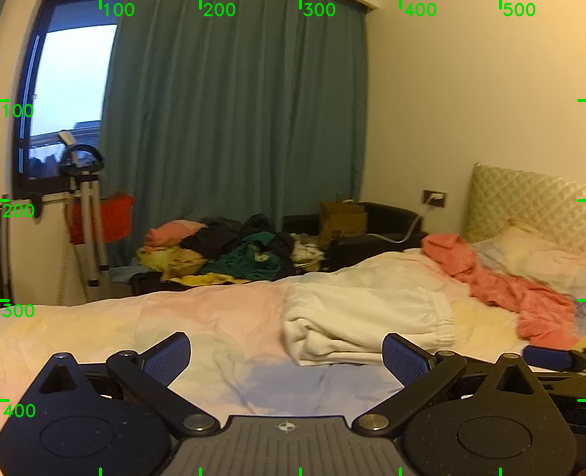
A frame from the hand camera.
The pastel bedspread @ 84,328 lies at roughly 53 cm from the camera.
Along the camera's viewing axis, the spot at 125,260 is 151 cm out.
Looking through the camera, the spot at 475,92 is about 130 cm away.
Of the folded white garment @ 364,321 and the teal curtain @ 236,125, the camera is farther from the teal curtain.
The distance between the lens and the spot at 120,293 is 131 cm.
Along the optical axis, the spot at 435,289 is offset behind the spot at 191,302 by 16 cm.
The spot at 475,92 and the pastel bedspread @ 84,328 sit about 198 cm from each other.
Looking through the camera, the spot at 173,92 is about 152 cm away.
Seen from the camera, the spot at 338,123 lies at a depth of 213 cm.
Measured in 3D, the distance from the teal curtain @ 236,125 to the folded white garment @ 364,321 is 159 cm.
